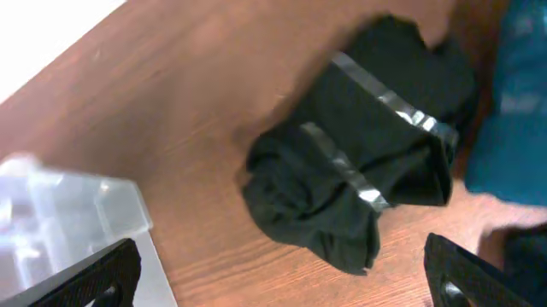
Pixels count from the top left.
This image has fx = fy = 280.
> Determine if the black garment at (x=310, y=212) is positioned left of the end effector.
No
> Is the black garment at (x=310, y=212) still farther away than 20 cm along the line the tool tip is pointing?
No
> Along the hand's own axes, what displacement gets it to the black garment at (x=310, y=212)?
3.4 cm right; 7.7 cm down; 12.6 cm forward
